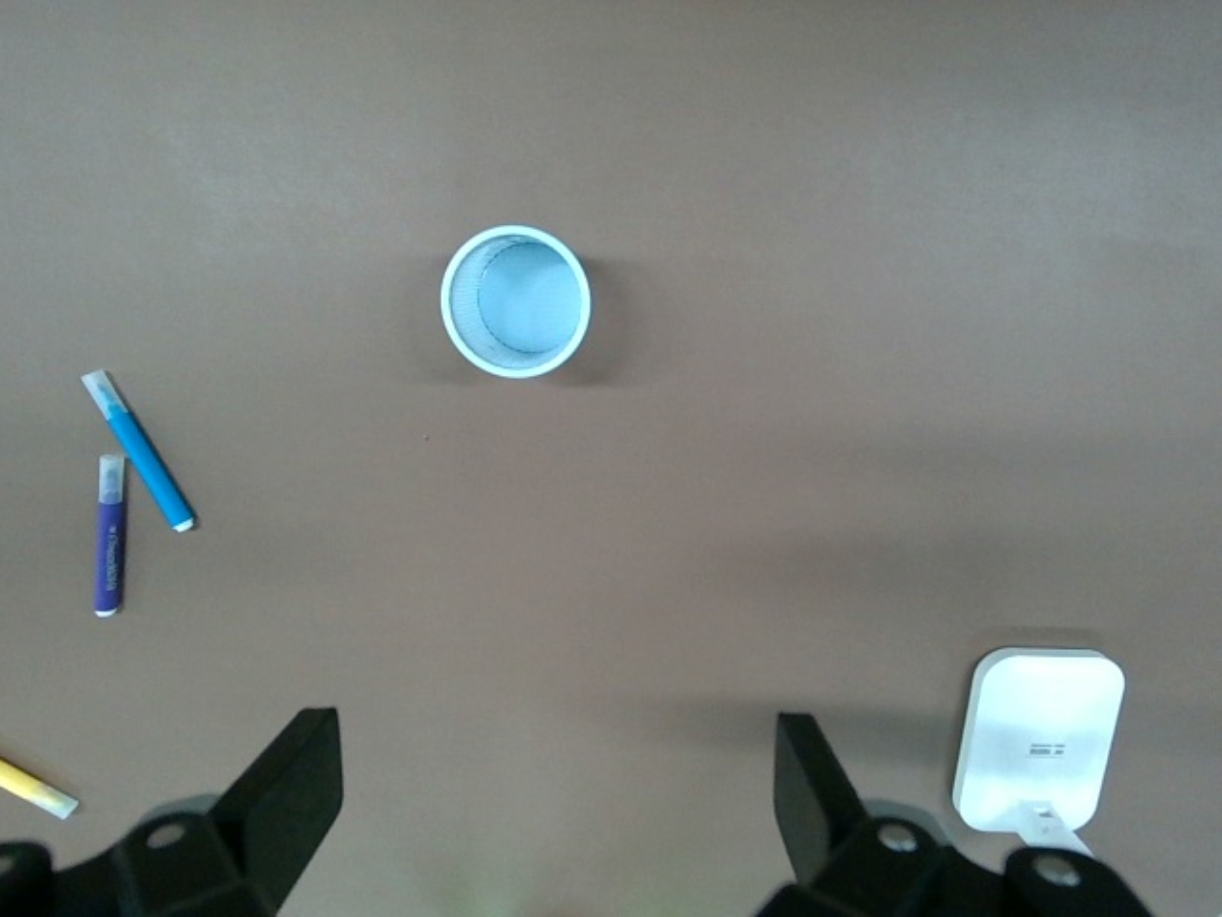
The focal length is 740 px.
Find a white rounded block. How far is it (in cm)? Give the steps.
Location: (1035, 740)
Endpoints: (963, 726), (1108, 757)
Size in the image = √((1108 − 963)² + (757 − 726)²) = 148 px
Physical size ≈ 12.6 cm
Distance = focal length × physical size ÷ size in the image = 740 × 12.6 ÷ 148 = 63.0 cm
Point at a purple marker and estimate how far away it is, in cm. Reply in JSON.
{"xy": [111, 535], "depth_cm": 56.8}
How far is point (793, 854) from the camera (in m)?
0.134
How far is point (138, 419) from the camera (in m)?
0.556
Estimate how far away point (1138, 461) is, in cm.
56.7
